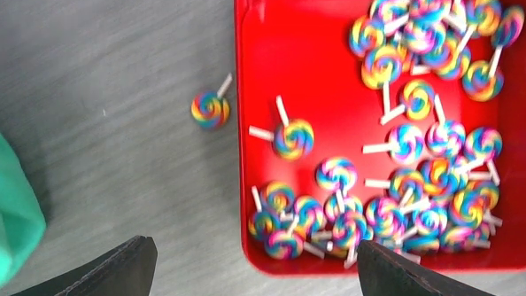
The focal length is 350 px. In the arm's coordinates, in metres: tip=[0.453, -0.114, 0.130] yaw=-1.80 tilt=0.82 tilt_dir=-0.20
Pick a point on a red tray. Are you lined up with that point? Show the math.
Red tray: pixel (294, 55)
Going straight down, the gripper lands at: (260, 218)
Gap right in the image ~ 0.023 m
Gap up in the image ~ 0.115 m
Image right, in the arm's axes = (cos(yaw), sin(yaw)) = (cos(-1.80), sin(-1.80)) = (-0.227, -0.974)
Image up, in the arm's axes = (-sin(yaw), cos(yaw)) = (0.974, -0.227)
Move = gap right * image right + gap up * image up = 0.023 * (-0.227, -0.974) + 0.115 * (0.974, -0.227) = (0.107, -0.049) m
Target = tip + move = (0.453, -0.114) + (0.107, -0.049) = (0.560, -0.163) m
Distance to move = sqrt(0.107**2 + (-0.049)**2) = 0.118 m
Lined up (within 0.02 m)? 0.118 >= 0.02, so no
